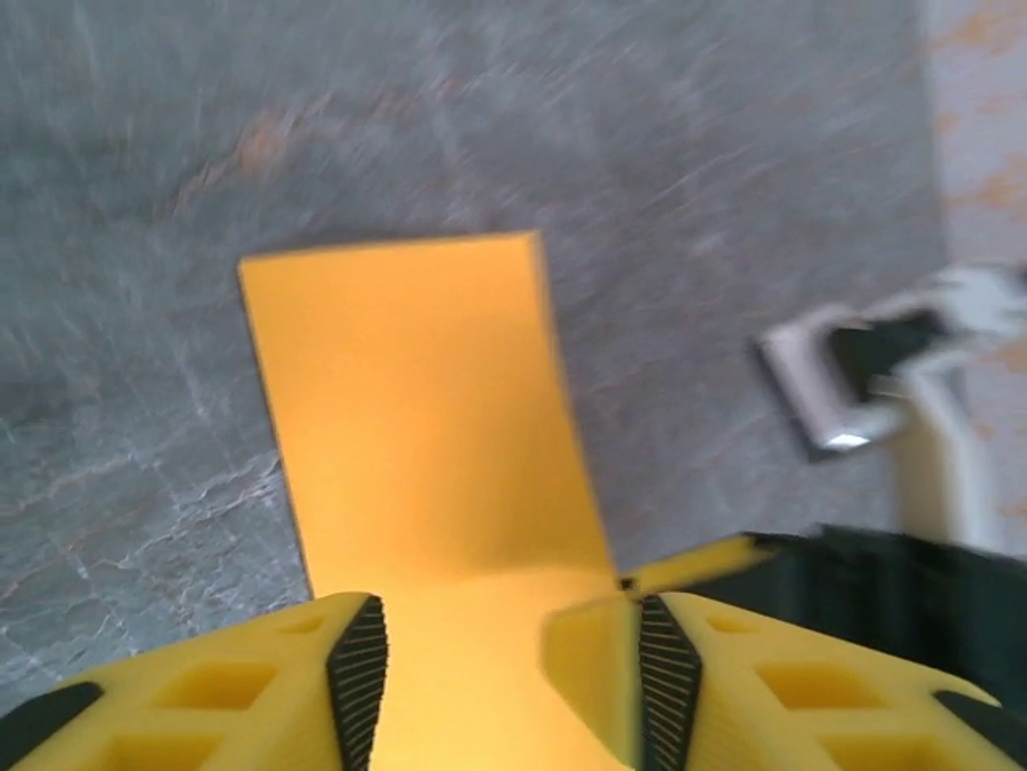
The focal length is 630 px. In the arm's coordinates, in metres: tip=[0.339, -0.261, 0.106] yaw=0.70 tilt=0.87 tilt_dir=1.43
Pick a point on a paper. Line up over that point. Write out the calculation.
Paper: pixel (418, 418)
Spot straight below the gripper: (279, 545)
Offset right in the image ≈ 0.042 m
Offset up in the image ≈ 0.034 m
Image right, in the arm's axes = (cos(yaw), sin(yaw)) = (cos(0.70), sin(0.70)) = (0.765, 0.644)
Image up, in the arm's axes = (-sin(yaw), cos(yaw)) = (-0.644, 0.765)
Move = offset right · image right + offset up · image up = 0.042 · (0.765, 0.644) + 0.034 · (-0.644, 0.765) = (0.010, 0.053) m
Target = tip + move = (0.339, -0.261) + (0.010, 0.053) = (0.349, -0.208) m
Distance to move = √(0.010² + 0.053²) = 0.054 m
Lined up before the move (within 0.02 m)? 0.054 ≥ 0.02, so no
